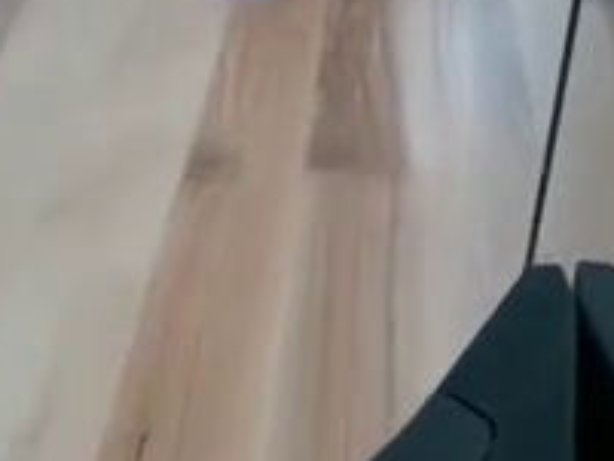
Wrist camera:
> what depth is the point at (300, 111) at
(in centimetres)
Somewhere near 39.7 cm.
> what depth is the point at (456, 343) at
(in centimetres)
Somewhere near 30.4 cm.
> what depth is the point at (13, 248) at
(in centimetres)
Somewhere near 33.9 cm.
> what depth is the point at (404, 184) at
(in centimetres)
Somewhere near 36.1 cm.
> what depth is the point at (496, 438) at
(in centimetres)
Somewhere near 6.6 cm.
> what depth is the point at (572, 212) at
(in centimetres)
Somewhere near 34.9 cm.
